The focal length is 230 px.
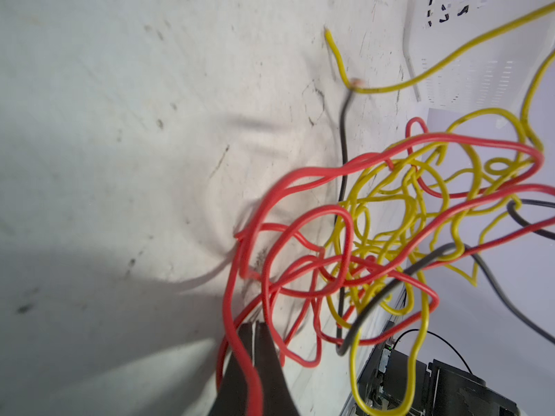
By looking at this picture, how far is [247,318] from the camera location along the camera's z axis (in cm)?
10.0

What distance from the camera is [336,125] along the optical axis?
0.15m

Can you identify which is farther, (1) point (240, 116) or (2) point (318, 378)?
(2) point (318, 378)

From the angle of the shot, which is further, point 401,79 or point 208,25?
point 401,79

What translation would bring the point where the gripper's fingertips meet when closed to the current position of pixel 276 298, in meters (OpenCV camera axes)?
(0.009, -0.007, 0.025)

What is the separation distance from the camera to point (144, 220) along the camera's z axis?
59 millimetres

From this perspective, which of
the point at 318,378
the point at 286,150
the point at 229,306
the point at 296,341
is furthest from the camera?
the point at 318,378

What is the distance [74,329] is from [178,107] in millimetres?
56

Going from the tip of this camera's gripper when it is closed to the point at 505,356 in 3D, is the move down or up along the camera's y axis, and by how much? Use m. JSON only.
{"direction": "down", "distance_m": 0.261}

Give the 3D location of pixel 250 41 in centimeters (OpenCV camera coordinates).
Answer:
(-1.0, -5.4, 8.0)

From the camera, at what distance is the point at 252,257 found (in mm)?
99

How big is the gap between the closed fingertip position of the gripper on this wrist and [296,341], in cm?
6.3

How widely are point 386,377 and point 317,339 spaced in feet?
0.98

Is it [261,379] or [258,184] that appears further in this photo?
[258,184]

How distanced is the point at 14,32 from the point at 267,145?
2.90 inches

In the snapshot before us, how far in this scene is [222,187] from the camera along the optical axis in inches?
3.12

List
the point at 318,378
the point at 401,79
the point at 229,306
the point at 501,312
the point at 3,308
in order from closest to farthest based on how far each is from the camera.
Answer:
1. the point at 3,308
2. the point at 229,306
3. the point at 318,378
4. the point at 401,79
5. the point at 501,312

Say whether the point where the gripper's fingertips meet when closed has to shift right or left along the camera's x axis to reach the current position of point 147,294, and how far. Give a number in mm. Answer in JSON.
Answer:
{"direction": "left", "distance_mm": 26}

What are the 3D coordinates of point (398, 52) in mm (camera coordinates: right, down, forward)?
(127, -155, 261)

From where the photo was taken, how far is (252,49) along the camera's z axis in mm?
81

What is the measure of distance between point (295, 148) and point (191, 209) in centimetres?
6.2

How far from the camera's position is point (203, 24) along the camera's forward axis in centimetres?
6.4

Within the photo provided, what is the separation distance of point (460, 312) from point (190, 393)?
2.424 feet

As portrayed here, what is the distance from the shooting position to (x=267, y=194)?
0.332ft

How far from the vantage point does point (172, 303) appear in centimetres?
7.0

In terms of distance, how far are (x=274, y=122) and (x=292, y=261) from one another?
67mm

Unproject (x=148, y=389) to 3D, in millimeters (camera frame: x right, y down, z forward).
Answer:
(-39, 51, 67)
